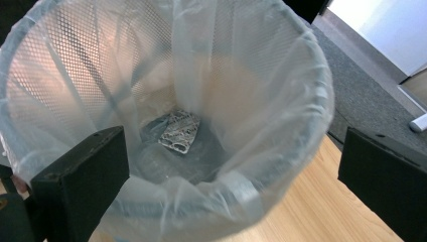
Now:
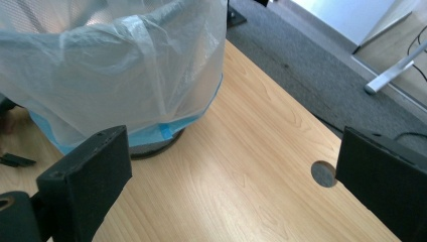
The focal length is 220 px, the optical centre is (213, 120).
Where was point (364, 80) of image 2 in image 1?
[409, 115]
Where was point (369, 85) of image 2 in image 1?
[415, 122]
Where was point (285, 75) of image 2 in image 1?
hidden
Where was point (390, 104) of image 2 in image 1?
out of view
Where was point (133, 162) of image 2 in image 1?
hidden
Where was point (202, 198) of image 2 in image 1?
out of view
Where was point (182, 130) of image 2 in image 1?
hidden
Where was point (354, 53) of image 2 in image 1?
[402, 84]
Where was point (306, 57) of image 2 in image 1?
[347, 82]
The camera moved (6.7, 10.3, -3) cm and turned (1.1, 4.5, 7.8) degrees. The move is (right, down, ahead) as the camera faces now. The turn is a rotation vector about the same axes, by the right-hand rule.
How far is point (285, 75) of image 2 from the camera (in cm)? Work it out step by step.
Same point in image 1: hidden, so can't triangulate
Depth ≈ 137.7 cm
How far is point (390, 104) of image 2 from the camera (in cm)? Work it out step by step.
Same point in image 1: out of view, so can't triangulate
Depth ≈ 132.0 cm
